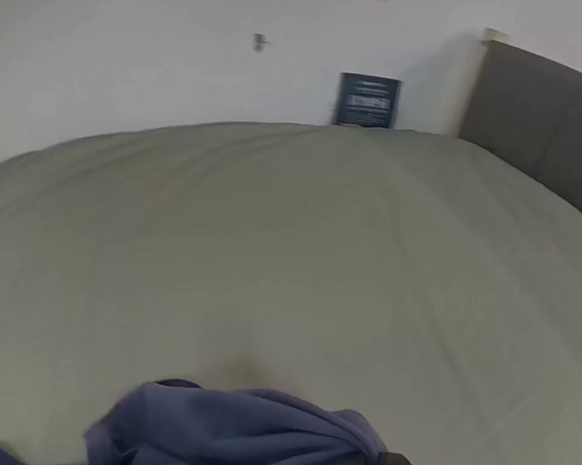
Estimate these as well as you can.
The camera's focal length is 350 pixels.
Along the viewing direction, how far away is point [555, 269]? 394 millimetres.
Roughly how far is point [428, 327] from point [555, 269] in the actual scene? 263 millimetres.
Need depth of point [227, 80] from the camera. 820 millimetres.
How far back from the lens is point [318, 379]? 252 millimetres.
